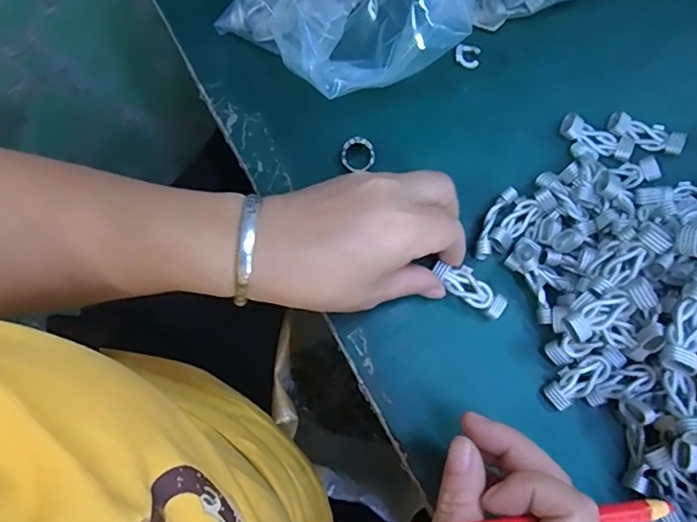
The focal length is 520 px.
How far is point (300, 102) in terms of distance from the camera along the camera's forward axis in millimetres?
330

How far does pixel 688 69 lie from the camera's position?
0.330 meters

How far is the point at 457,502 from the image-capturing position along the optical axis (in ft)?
0.726

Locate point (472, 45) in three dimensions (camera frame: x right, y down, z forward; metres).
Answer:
(0.079, -0.137, 0.331)

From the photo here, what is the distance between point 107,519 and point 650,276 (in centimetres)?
27.1

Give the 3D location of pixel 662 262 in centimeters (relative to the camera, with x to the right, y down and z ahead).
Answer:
(16.2, 0.1, 26.7)

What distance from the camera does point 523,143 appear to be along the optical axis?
0.320m

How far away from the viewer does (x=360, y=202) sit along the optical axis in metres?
0.243

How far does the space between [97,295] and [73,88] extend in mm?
1089

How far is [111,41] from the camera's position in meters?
1.137

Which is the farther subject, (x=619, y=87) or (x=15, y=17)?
(x=15, y=17)

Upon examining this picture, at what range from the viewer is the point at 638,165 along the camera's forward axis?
1.030ft

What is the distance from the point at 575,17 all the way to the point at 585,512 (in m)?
0.293

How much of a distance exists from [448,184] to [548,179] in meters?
0.075

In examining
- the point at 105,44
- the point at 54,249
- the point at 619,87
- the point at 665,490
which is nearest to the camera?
the point at 54,249

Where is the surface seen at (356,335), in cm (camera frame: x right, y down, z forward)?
(0.4, 4.3, 30.3)

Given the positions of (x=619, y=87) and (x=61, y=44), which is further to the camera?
(x=61, y=44)

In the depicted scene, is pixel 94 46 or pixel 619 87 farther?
pixel 94 46

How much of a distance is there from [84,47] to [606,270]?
1250mm

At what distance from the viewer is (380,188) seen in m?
0.245

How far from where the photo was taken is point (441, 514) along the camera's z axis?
0.222 meters

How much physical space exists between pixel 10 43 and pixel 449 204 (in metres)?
1.307

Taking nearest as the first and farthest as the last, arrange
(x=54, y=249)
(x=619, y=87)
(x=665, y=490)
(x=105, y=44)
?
(x=54, y=249) < (x=665, y=490) < (x=619, y=87) < (x=105, y=44)
